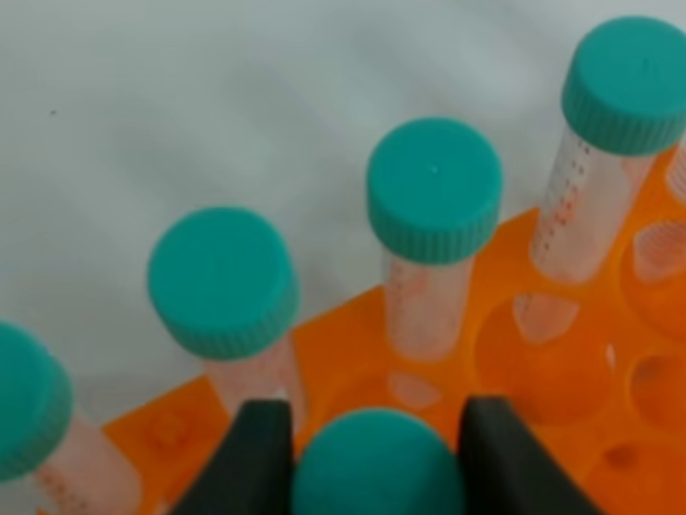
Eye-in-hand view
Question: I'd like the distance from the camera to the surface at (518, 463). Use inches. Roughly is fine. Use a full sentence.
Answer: Relative to the camera, the surface at (518, 463) sits at a depth of 4 in.

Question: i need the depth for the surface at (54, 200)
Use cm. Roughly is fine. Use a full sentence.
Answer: From the lens, the surface at (54, 200) is about 29 cm away.

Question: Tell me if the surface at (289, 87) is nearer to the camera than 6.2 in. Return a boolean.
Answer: false

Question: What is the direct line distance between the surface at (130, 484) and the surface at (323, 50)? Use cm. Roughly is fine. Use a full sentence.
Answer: The surface at (130, 484) and the surface at (323, 50) sit about 19 cm from each other.

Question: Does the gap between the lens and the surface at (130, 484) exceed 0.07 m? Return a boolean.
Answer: true

